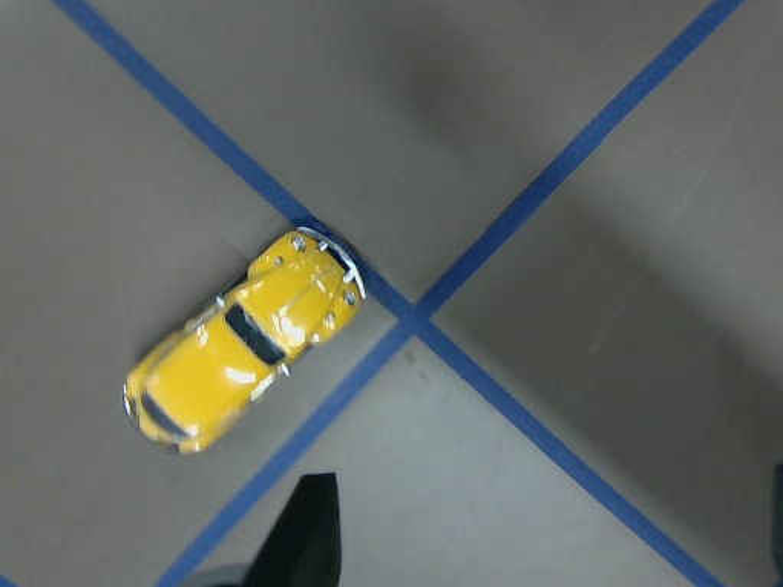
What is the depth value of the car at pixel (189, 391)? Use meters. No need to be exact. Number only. 0.29
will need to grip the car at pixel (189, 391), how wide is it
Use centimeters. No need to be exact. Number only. 4
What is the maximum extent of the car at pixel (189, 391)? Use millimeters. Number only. 118
